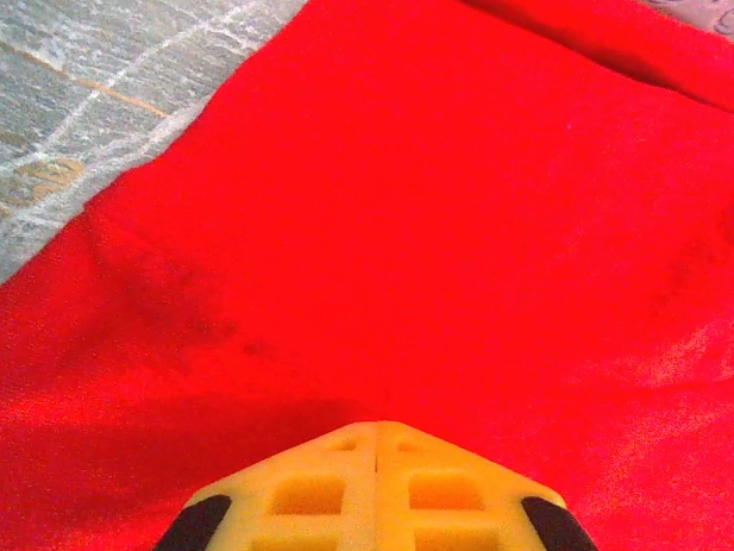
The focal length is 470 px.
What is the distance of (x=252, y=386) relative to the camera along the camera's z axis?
0.099 meters

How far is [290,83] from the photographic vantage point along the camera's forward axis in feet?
0.347

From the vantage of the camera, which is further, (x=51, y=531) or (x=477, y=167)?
(x=477, y=167)

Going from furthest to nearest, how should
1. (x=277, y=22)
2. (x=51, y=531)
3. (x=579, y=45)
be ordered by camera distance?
1. (x=579, y=45)
2. (x=277, y=22)
3. (x=51, y=531)

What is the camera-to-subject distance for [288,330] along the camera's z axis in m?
0.101

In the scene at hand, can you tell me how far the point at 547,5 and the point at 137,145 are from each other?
4.30 inches

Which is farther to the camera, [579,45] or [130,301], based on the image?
[579,45]

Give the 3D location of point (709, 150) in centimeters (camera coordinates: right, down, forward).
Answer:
(10.2, -3.7, 13.6)

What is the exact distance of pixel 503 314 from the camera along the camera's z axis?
11.6 cm

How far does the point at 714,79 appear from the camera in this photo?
13.4 centimetres

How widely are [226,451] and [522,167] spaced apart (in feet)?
0.322

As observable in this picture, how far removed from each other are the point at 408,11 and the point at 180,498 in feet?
0.402

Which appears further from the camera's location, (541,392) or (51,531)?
(541,392)

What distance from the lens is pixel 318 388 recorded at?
0.102 metres

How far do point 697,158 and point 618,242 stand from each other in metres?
0.039

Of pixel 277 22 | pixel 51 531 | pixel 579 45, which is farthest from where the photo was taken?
pixel 579 45

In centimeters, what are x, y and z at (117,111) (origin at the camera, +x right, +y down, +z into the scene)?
(-5.2, -3.4, 9.6)

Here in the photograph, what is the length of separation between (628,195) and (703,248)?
2.6cm

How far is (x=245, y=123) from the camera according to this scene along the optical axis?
0.102 m

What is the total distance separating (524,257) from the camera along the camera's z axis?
0.386 ft

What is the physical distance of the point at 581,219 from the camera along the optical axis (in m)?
0.123

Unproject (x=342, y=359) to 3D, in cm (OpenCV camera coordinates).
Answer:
(-0.6, 1.9, 10.4)

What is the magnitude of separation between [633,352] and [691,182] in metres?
0.056
